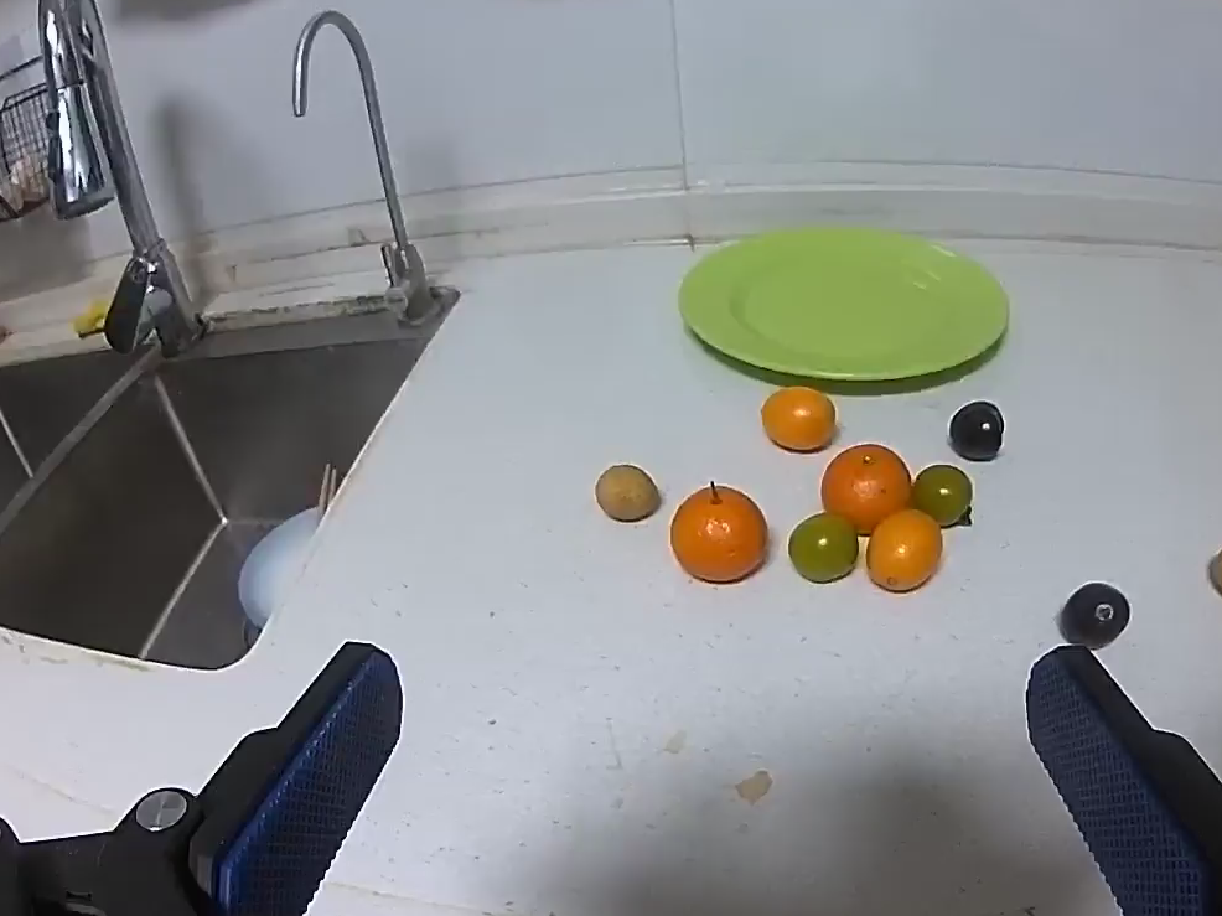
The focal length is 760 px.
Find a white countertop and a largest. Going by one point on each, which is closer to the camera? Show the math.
White countertop: at (1158, 362), depth ≈ 44.1 cm
Largest: at (866, 486), depth ≈ 32.1 cm
Compare the depths: 32.1 < 44.1
Closer to the camera: largest
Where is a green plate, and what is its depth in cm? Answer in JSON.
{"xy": [844, 306], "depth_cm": 50.3}
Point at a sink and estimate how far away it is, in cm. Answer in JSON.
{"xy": [104, 486], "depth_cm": 51.2}
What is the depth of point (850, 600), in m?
0.306
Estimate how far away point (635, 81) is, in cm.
55.8
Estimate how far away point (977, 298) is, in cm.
48.3
